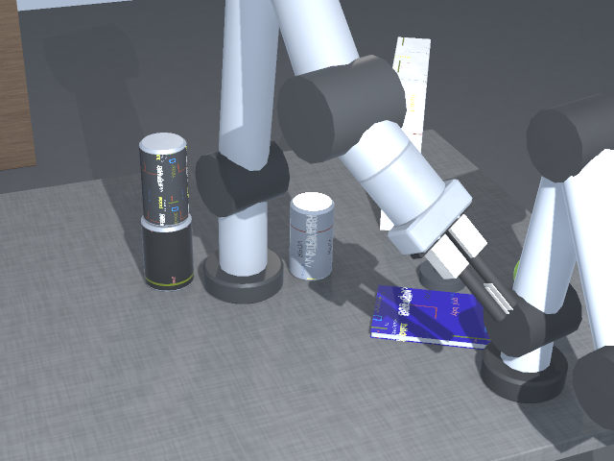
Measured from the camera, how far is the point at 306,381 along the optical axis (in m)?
1.361

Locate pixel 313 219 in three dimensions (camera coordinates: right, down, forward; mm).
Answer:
(9, -16, 1513)

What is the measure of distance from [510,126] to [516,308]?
3.193m

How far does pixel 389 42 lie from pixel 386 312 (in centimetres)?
389.8

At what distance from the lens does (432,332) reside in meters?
1.445

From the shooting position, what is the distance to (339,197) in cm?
180.6

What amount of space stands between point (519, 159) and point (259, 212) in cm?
278.0

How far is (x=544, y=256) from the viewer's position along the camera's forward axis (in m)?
1.236

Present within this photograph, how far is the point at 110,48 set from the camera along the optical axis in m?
5.061

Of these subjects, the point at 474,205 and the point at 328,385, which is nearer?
the point at 328,385

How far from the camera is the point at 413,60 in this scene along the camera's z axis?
5.458 feet

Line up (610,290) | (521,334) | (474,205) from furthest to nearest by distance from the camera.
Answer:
(474,205), (521,334), (610,290)

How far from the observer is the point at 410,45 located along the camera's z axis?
172.1 centimetres

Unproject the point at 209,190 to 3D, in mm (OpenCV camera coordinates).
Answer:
(-137, -56, 1456)

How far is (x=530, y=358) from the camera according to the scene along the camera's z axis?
1.321 meters

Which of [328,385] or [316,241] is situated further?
[316,241]

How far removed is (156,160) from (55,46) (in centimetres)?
386.7
